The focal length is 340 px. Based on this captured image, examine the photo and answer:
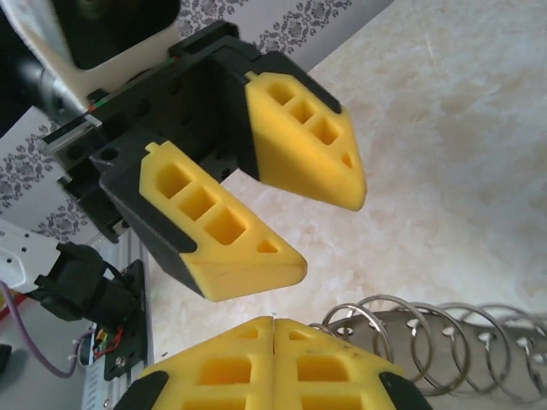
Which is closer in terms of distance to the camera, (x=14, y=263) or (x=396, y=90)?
(x=14, y=263)

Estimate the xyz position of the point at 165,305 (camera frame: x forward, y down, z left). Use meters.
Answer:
(0.488, 0.141, 0.158)

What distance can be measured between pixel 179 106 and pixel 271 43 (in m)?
0.63

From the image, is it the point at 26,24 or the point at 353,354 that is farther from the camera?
the point at 26,24

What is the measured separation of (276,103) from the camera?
128 millimetres

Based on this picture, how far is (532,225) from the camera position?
28.4cm

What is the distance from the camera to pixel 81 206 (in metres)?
0.13

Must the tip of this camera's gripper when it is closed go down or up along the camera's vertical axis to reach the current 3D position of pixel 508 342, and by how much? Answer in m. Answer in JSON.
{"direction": "down", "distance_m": 0.064}

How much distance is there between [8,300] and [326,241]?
381 mm

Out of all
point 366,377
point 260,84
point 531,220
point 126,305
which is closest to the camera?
point 366,377

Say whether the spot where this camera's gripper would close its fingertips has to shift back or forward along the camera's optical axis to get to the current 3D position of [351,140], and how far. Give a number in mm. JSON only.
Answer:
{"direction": "forward", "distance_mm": 36}

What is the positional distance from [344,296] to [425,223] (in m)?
0.11

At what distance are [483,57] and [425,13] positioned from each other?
206mm

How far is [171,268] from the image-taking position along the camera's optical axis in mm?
122

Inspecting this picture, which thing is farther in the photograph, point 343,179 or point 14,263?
point 14,263

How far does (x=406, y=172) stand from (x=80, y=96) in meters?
0.35

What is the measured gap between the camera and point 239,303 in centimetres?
41.2

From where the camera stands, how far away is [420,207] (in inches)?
13.98

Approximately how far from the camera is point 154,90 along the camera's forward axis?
0.12 meters

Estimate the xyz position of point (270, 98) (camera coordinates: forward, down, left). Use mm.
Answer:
(128, -42, 1)

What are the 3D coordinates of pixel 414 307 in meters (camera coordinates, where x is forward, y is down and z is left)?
(0.297, 0.088, -0.125)

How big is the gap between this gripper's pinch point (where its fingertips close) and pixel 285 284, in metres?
0.03

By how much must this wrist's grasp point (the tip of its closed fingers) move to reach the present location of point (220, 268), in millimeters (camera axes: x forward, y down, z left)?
(10, -17, 17)

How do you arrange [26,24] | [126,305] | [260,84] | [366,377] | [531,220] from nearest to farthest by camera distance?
1. [366,377]
2. [26,24]
3. [260,84]
4. [531,220]
5. [126,305]

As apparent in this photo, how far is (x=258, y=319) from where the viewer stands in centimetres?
8.9

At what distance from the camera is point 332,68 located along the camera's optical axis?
0.65 metres

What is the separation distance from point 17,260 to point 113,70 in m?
0.37
